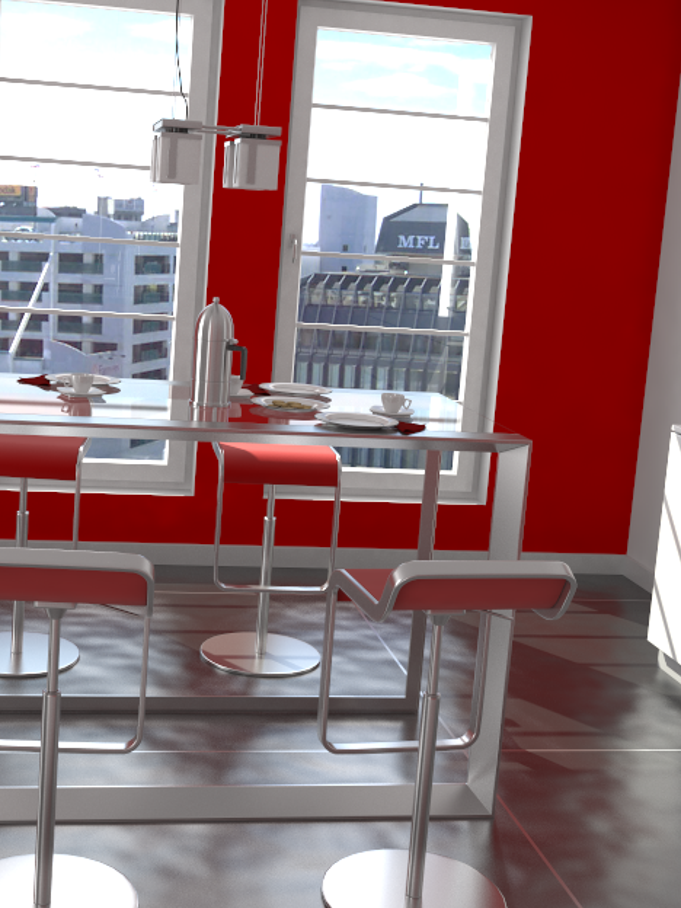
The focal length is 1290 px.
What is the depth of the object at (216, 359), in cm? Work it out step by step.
Endpoints: (218, 298), (212, 408)
True span ≈ 29.5 cm
Apparent span = √((218 − 212)² + (408 − 298)²) = 110 px
Depth = focal length × true span / apparent span = 1290 × 29.5 / 110 = 346.0 cm
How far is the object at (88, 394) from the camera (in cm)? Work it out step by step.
Endpoints: (57, 388), (109, 392)
True span ≈ 13.8 cm
Apparent span = √((109 − 57)² + (392 − 388)²) = 52 px
Depth = focal length × true span / apparent span = 1290 × 13.8 / 52 = 342.3 cm
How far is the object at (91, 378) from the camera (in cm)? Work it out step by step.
Endpoints: (47, 380), (120, 380)
True span ≈ 20.5 cm
Apparent span = 120 − 47 = 73 px
Depth = focal length × true span / apparent span = 1290 × 20.5 / 73 = 362.3 cm
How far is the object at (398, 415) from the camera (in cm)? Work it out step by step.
Endpoints: (369, 409), (413, 413)
True span ≈ 12.1 cm
Apparent span = √((413 − 369)² + (413 − 409)²) = 44 px
Depth = focal length × true span / apparent span = 1290 × 12.1 / 44 = 354.8 cm
